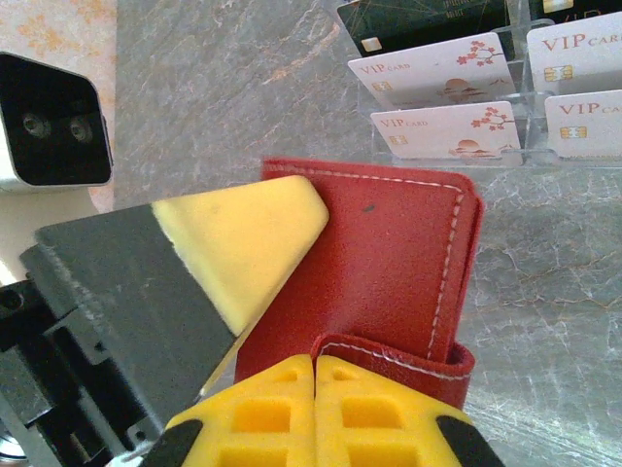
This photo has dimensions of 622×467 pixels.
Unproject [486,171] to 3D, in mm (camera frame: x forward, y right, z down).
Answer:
(250, 113, -39)

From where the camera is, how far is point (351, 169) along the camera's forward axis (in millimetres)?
92

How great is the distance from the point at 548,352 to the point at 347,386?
0.210 metres

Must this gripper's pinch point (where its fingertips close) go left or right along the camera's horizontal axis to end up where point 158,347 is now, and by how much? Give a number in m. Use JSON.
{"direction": "left", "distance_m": 0.037}

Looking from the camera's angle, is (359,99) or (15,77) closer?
(15,77)

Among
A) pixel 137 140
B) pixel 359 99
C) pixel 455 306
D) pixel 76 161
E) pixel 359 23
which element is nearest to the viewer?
pixel 455 306

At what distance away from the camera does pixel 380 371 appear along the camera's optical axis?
8.6 cm

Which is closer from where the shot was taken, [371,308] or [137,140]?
[371,308]

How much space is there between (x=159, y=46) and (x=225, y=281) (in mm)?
543

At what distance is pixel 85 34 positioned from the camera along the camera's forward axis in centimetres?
60.1

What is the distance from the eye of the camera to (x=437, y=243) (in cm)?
8.4

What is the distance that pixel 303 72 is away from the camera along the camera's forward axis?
0.351m

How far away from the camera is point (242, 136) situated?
408mm

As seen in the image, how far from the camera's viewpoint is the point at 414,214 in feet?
0.281

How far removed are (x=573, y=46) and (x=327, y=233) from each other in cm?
15.6

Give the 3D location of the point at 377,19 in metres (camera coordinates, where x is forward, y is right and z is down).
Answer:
(0.208, 0.034, -0.116)

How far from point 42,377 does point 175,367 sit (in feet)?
0.131

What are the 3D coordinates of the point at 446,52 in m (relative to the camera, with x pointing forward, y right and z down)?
(0.196, 0.068, -0.092)

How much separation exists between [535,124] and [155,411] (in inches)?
8.59

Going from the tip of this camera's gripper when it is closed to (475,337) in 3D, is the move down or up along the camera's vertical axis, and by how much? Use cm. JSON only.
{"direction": "down", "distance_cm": 3.7}

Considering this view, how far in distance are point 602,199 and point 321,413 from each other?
0.222m

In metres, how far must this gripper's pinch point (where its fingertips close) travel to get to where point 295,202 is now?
0.043

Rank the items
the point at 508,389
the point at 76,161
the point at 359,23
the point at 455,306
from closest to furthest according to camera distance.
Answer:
the point at 455,306, the point at 76,161, the point at 359,23, the point at 508,389

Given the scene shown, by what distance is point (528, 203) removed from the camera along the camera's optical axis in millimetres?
234

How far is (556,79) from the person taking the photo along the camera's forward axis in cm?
18.4

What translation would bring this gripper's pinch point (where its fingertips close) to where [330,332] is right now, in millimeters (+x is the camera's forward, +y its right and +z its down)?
(5, 4, -9)

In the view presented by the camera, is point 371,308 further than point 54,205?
No
